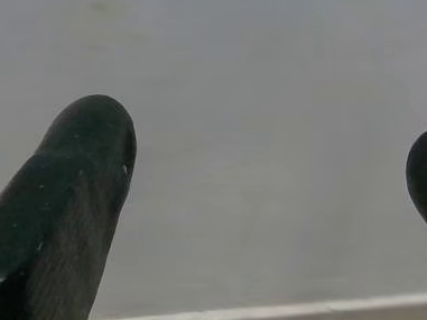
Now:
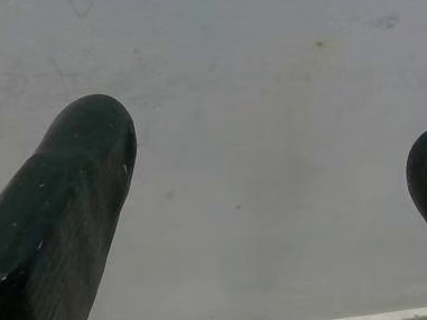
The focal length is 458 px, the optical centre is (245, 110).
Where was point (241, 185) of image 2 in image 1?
hidden
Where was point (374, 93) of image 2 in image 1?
[197, 73]
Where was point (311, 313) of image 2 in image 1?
[206, 302]
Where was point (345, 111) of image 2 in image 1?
[164, 94]
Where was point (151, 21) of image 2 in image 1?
out of view
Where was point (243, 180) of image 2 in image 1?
hidden
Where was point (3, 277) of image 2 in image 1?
on the gripper
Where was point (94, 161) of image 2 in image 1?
on the gripper
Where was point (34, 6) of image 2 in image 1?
out of view
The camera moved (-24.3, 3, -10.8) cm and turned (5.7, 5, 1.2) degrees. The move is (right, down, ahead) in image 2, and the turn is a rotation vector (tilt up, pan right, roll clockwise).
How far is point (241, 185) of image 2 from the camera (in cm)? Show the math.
Match in image 1: hidden, so can't triangulate
Depth by eye ≈ 59.0 cm
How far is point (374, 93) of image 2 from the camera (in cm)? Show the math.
Match in image 1: (197, 73)
Lens distortion: small
With the camera's turn undone = (197, 73) rotated by (-5.7, -5, -1.2) degrees = (156, 120)
Parallax in x = 156 − 374 = -218 px
Pixels from centre = 156 − 245 = -89 px
Depth = (focal length × move right − pixels from centre × move ahead) ÷ parallax = (458 × (-24.3) − (-89) × (-10.8)) ÷ (-218) = (-11129.4 − 961.2) ÷ (-218) = -12090.6 ÷ (-218) = 55.5 cm
